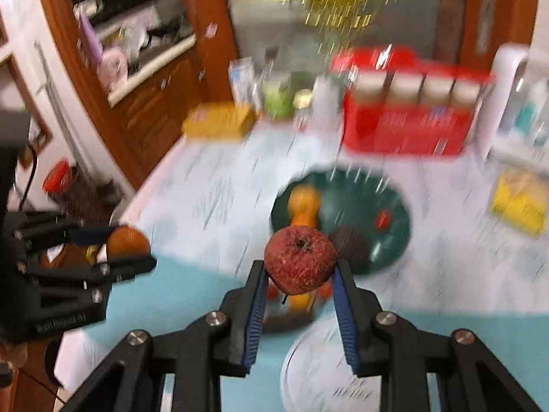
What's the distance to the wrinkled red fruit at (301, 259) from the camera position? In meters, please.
About 0.104 meters

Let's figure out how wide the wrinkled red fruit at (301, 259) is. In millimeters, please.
About 29 millimeters

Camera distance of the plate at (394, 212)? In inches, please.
About 17.4 inches

